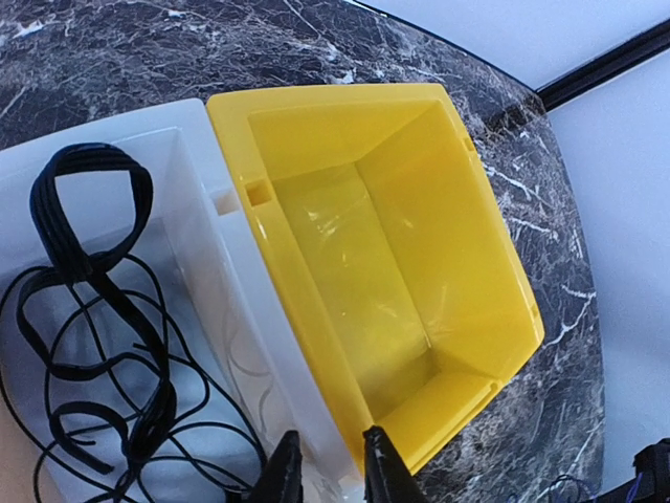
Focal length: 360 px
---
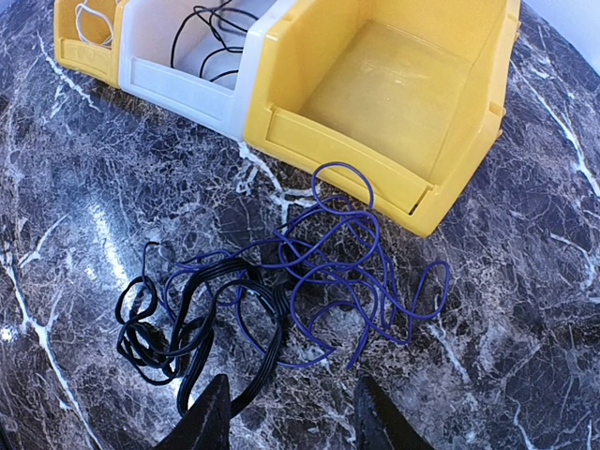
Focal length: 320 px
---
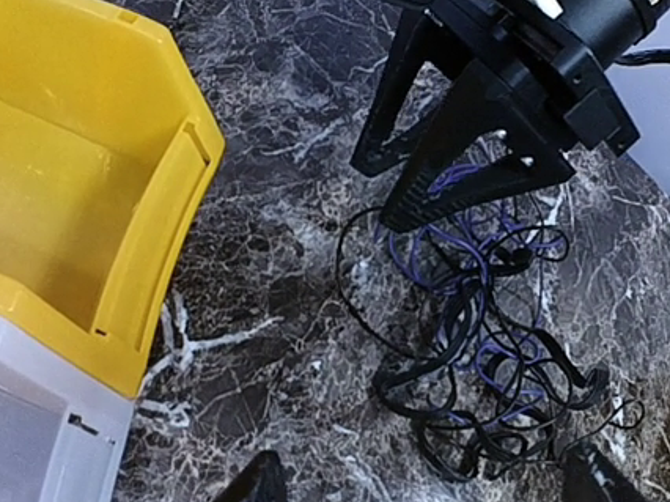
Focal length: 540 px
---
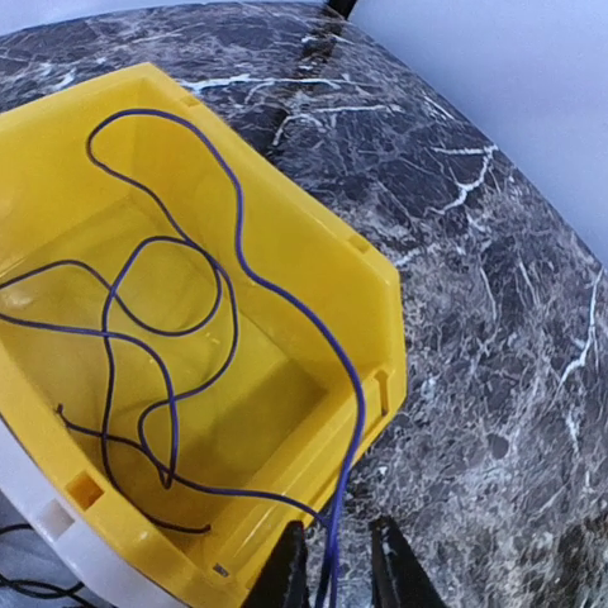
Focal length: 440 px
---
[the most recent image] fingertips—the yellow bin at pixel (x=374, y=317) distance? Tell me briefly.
The gap is 81 mm.

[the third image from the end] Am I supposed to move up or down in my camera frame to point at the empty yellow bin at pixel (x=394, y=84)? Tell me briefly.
Up in the wrist-cam view.

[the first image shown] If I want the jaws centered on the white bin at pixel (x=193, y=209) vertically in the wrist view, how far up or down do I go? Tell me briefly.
Go 55 mm up.

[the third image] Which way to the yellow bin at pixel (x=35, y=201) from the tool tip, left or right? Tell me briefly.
Left for the yellow bin at pixel (x=35, y=201).

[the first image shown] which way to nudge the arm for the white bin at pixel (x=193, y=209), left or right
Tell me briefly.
I'd say left.

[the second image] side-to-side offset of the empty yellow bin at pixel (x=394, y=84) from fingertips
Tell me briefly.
Should be 75 mm right.

